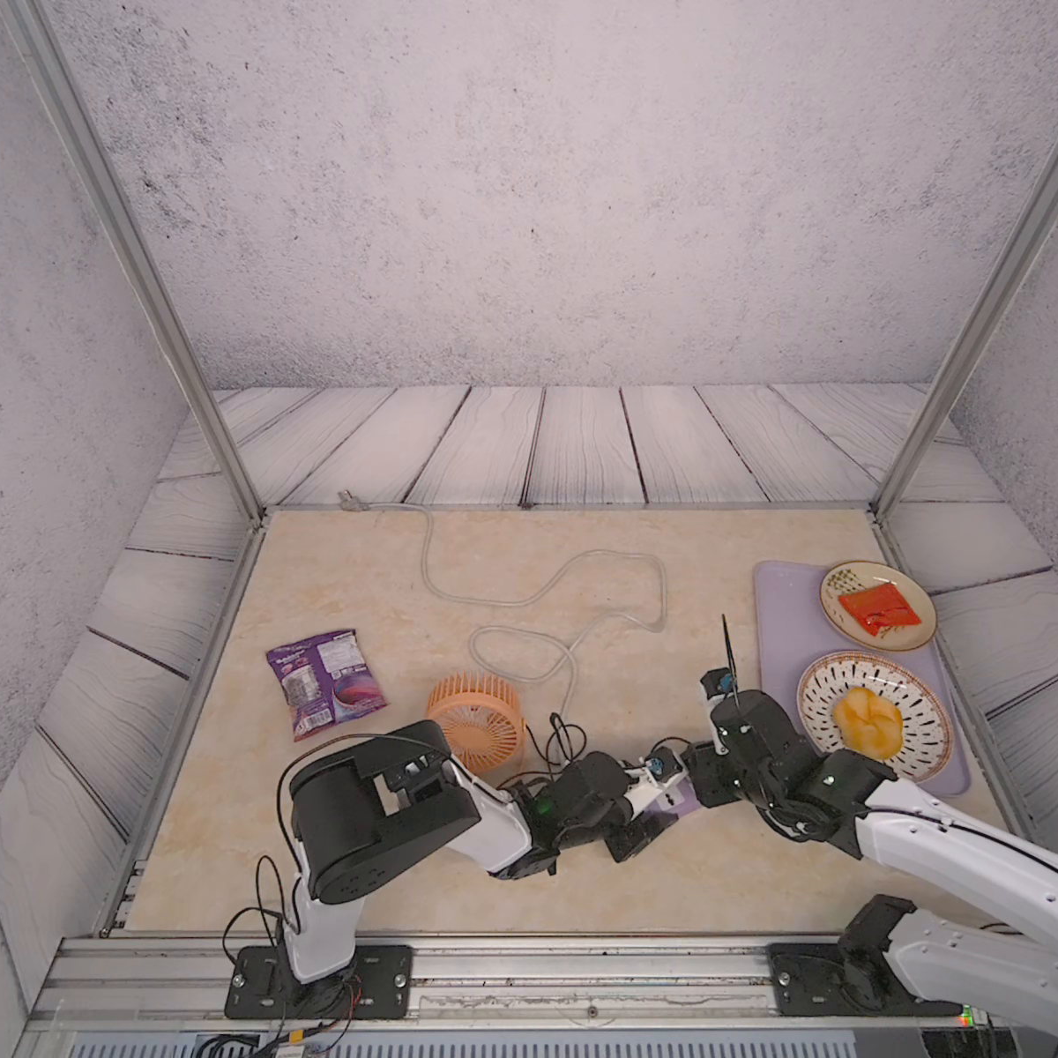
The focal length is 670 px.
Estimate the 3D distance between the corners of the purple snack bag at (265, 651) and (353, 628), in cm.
13.4
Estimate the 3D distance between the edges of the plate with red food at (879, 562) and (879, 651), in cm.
15.7
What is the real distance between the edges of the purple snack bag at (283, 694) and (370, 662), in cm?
13.0
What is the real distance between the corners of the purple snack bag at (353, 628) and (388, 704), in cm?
14.1
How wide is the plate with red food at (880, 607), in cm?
16.9
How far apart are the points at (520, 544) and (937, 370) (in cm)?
72.9
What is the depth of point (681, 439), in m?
1.152
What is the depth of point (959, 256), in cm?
92.4
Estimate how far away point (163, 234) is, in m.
0.894
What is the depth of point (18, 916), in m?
0.707
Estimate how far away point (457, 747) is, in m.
0.861
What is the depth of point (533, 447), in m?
1.167
